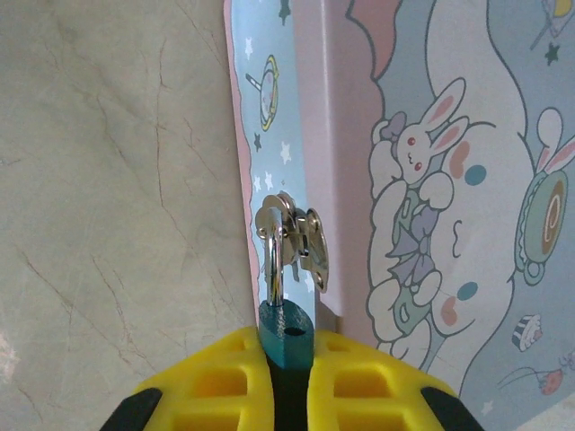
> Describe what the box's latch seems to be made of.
It seems to be made of shiny, silver-coloured metal.
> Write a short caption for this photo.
Gripper at a pastel bunny box's latch
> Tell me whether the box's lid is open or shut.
Shut
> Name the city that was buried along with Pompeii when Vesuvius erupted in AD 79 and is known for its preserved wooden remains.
That city was Herculaneum.
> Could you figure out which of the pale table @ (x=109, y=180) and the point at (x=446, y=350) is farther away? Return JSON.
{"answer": "pale table @ (x=109, y=180)"}
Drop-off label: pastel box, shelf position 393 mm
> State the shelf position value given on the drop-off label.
The label gives a shelf position of 393 mm.
